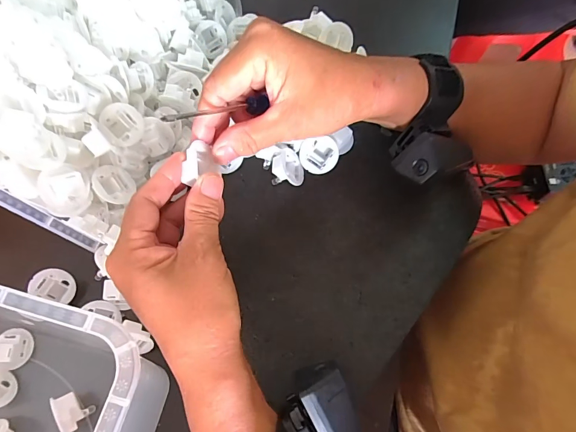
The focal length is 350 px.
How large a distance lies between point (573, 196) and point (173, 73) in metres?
0.36

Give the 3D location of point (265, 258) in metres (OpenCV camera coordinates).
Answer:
(-0.020, 0.037, 0.296)

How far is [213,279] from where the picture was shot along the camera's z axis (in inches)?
7.59

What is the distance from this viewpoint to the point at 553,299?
0.750ft

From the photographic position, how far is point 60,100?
0.26 m

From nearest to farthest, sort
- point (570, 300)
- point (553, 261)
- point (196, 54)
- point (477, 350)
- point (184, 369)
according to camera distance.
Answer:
point (184, 369)
point (570, 300)
point (553, 261)
point (477, 350)
point (196, 54)

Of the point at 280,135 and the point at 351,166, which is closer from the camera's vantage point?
the point at 280,135

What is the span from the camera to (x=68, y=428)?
0.23 m

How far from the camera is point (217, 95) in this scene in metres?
0.22

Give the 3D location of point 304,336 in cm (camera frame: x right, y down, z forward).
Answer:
(1.2, 9.5, 27.0)

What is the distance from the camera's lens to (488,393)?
0.855 ft

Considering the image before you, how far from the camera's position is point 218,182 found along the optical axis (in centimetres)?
22.1

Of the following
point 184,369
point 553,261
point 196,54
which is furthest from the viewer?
point 196,54

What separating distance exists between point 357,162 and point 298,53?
0.434 ft

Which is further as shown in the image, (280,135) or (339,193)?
(339,193)

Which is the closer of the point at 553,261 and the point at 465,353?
the point at 553,261

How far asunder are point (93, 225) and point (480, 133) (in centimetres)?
31.6

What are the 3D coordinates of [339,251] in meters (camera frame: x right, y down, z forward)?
(0.042, 0.031, 0.298)

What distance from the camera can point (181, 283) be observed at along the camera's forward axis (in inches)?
7.40

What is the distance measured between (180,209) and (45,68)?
0.14 metres

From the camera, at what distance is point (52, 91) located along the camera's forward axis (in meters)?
0.26

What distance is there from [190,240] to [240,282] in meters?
0.09

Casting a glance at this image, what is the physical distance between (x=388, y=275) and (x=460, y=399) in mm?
108
